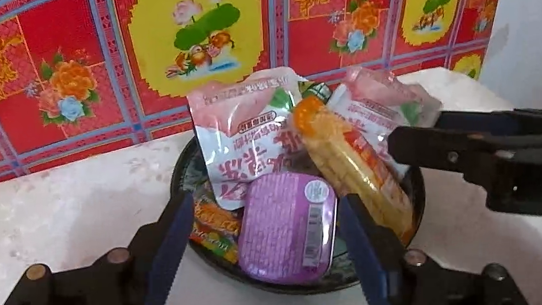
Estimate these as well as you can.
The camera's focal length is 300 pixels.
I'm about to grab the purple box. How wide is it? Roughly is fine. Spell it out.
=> forty-eight millimetres
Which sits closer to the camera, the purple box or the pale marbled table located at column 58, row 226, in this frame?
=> the purple box
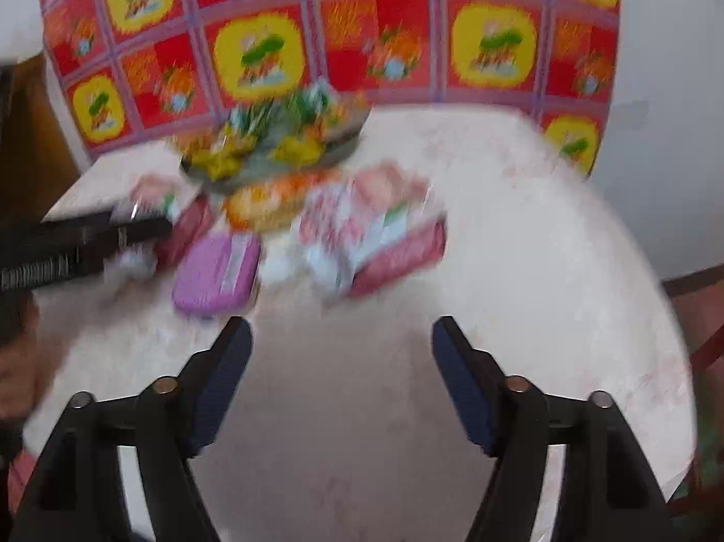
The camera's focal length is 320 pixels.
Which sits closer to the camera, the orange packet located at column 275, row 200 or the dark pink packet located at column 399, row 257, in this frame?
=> the dark pink packet
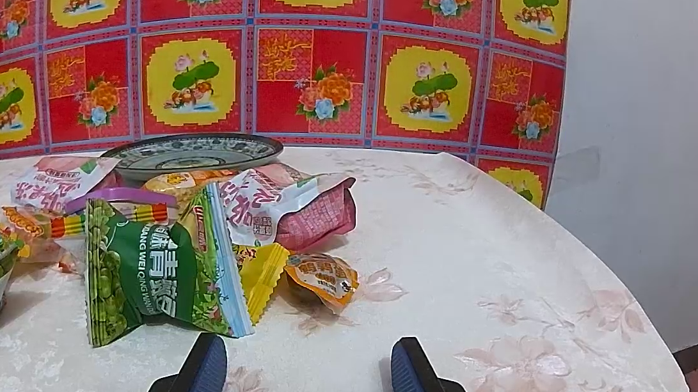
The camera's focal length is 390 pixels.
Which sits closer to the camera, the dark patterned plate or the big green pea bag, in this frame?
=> the big green pea bag
